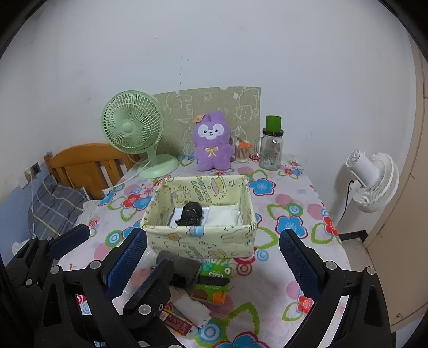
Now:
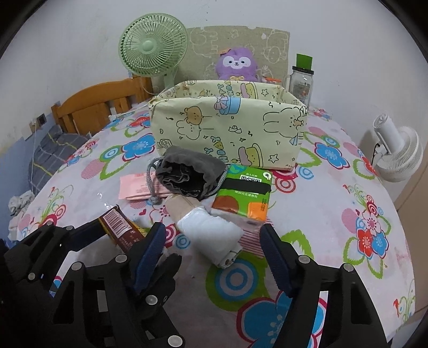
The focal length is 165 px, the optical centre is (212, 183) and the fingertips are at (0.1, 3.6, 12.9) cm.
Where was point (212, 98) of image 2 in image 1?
[184, 227]
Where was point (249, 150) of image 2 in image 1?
[216, 252]
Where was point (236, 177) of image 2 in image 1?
[206, 274]
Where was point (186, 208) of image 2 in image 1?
[177, 295]
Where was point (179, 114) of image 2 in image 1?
[163, 235]
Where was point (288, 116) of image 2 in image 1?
[240, 233]
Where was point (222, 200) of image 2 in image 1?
[198, 291]
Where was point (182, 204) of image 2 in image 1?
[174, 292]
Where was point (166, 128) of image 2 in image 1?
[156, 241]
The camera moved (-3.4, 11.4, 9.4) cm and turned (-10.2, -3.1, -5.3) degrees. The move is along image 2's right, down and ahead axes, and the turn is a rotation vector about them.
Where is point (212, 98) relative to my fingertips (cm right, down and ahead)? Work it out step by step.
In image 1: (184, 227)
Lens distortion: too large to triangulate
Depth ≈ 16.3 cm
Right of the camera ≈ -0.1 cm
Down from the camera ≈ -9.3 cm
From the fingertips = (right, down, depth) - fingertips = (-0.1, -9.3, 16.3) - (0.1, 3.6, 12.9) = (-0.2, -12.9, 3.4) cm
If I closed now, would that point be between the fingertips? no
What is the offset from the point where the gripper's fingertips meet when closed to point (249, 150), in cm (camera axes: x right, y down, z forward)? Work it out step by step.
In image 1: (216, 252)
Lens distortion: too large to triangulate
Depth ≈ 20.1 cm
Right of the camera ≈ 4.7 cm
Down from the camera ≈ -4.1 cm
From the fingertips = (right, down, depth) - fingertips = (4.7, -4.1, 20.1) - (0.1, 3.6, 12.9) = (4.6, -7.7, 7.2) cm
If I closed now, would that point be between the fingertips? no
